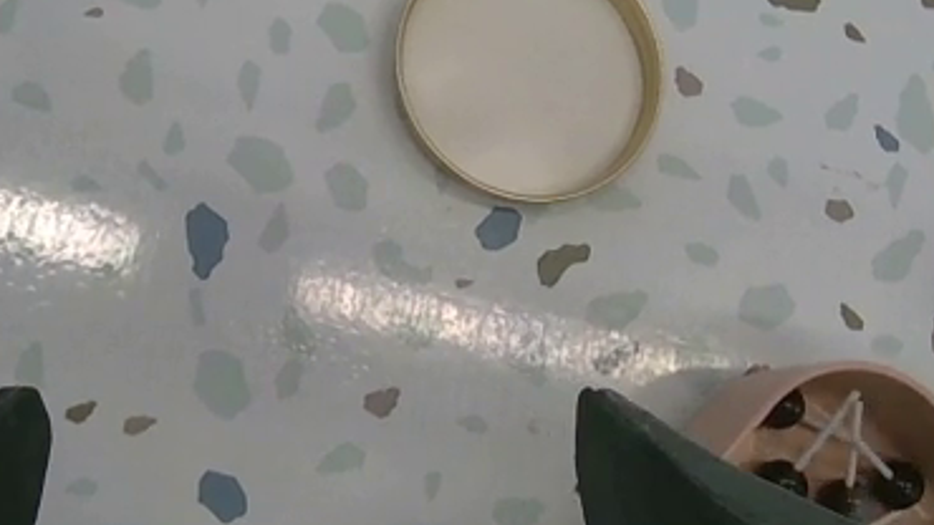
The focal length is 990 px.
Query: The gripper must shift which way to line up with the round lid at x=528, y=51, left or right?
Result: right
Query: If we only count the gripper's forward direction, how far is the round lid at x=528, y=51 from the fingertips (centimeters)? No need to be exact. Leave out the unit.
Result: 17
